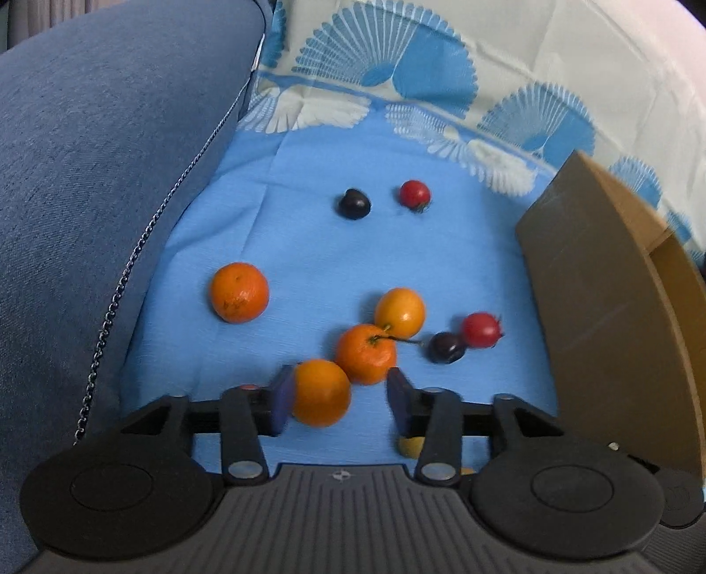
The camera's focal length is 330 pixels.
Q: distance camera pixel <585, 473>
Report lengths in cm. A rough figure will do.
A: 5 centimetres
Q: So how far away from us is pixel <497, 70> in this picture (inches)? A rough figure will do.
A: 15 inches
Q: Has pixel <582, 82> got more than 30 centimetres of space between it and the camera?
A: Yep
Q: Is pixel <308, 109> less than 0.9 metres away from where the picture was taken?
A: Yep
